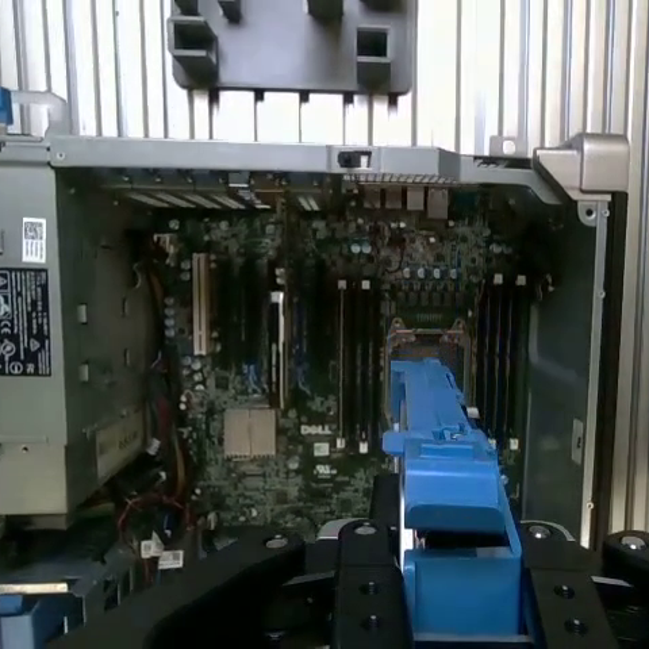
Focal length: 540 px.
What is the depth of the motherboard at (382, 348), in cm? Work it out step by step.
Physical span ≈ 31.8 cm
Endpoints: (175, 380), (527, 327)
Span in the image = √((527 − 175)² + (380 − 327)²) = 356 px
Distance from the camera = focal length × physical span / span in the image = 540 × 31.8 / 356 = 48.2 cm
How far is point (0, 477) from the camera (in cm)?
32.3
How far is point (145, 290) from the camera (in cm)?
44.0
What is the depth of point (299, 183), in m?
0.348
